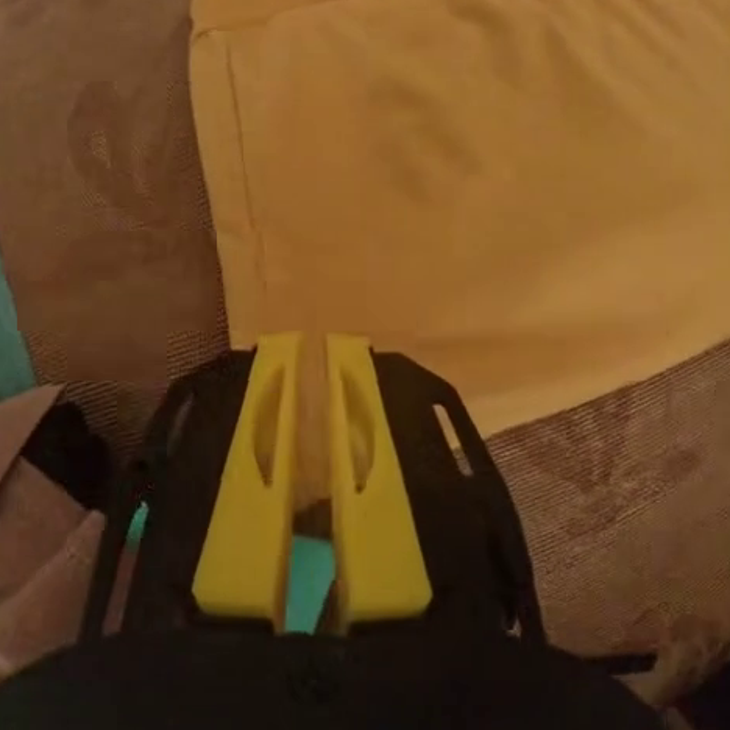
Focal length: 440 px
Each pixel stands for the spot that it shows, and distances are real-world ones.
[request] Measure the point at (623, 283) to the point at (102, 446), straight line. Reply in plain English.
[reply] Approximately 12.3 inches.
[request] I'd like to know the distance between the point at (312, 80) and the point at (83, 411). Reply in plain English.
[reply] It's about 9.3 inches.
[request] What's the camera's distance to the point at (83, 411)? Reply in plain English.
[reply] It's roughly 9.0 inches from the lens.
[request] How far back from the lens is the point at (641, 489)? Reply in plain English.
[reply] 9.8 inches, roughly.
